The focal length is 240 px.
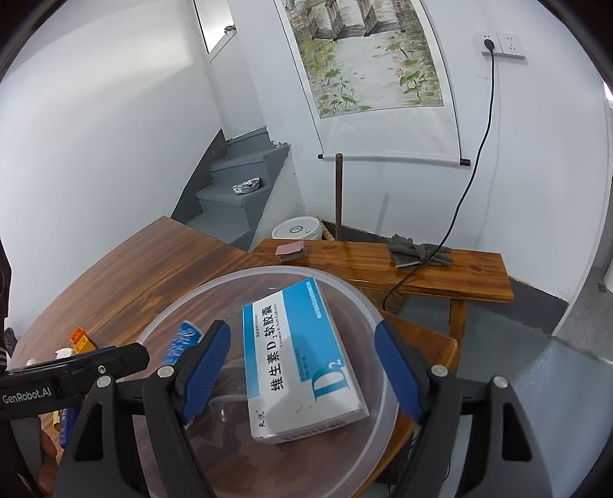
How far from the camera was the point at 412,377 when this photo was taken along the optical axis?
0.069 meters

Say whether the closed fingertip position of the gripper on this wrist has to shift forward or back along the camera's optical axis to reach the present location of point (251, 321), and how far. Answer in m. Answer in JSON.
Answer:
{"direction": "forward", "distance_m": 0.046}

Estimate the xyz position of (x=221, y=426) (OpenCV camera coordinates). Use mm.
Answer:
(-59, 120, 134)

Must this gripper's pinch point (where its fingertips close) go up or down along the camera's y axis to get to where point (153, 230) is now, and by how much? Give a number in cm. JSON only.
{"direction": "up", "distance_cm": 14.4}

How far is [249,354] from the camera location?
152 mm

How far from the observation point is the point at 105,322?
292mm

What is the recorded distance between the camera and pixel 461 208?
31.23 inches

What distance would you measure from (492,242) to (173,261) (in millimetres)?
1092

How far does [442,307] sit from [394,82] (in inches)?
41.72

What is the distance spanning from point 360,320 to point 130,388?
138 mm

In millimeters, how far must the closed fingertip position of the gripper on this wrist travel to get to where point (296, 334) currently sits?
23

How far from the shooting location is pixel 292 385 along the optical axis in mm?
122

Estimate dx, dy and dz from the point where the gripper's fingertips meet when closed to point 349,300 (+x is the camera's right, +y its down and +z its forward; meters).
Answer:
(0.033, -0.008, 0.037)

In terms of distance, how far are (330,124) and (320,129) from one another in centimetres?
7.1

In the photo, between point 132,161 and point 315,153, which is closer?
point 315,153

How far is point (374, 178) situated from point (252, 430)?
1.135 meters

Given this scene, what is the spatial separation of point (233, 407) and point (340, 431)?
0.265ft

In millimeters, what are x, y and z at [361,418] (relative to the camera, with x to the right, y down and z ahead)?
(32, 85, 105)

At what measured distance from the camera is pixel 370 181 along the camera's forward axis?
1086mm

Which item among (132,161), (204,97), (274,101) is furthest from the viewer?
(204,97)

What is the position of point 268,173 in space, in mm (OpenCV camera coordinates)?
(-202, -535, 1351)

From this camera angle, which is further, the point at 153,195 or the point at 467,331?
the point at 153,195

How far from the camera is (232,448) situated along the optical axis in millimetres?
118

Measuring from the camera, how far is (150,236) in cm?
61.9

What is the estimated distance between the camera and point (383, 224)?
3.866ft

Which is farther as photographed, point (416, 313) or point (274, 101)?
point (274, 101)

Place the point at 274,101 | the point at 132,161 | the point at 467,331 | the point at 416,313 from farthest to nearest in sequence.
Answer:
the point at 132,161, the point at 274,101, the point at 416,313, the point at 467,331
